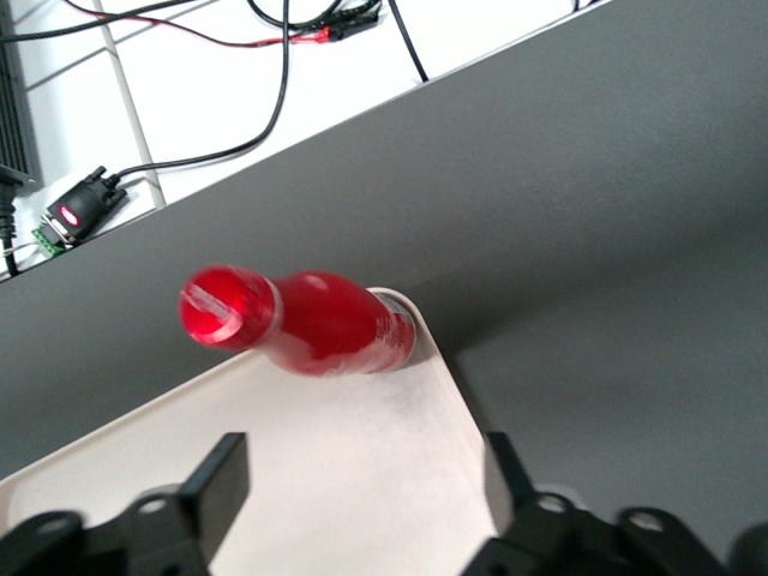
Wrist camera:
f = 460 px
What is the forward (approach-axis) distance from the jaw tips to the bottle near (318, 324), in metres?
Roughly 0.026 metres.

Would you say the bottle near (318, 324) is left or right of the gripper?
Left, no doubt.

